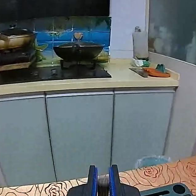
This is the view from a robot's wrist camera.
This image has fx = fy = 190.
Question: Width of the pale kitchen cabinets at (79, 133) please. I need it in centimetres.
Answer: ~37 cm

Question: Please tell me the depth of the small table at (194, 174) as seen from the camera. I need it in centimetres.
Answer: ~49 cm

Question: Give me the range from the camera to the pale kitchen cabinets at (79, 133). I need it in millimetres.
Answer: ~1090 mm

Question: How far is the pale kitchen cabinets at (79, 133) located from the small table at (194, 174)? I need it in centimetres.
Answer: ~72 cm

